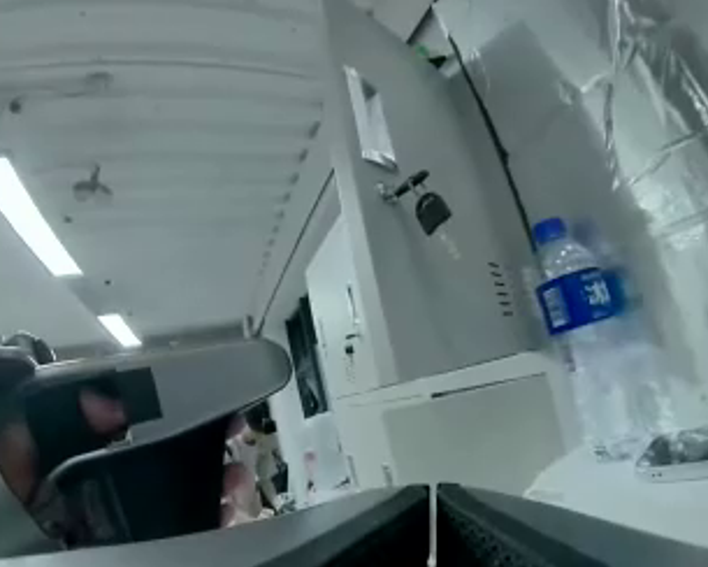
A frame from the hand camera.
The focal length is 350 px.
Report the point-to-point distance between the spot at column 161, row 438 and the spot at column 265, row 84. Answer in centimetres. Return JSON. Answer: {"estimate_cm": 188.9}
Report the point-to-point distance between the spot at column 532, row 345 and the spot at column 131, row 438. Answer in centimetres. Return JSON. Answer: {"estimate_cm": 38.3}
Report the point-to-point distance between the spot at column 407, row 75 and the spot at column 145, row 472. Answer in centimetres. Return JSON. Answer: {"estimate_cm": 44.1}
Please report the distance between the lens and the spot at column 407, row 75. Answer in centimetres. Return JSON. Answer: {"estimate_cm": 38.9}
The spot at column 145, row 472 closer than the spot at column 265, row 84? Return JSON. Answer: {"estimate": true}
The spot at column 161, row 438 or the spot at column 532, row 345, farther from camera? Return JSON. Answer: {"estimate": "spot at column 532, row 345"}
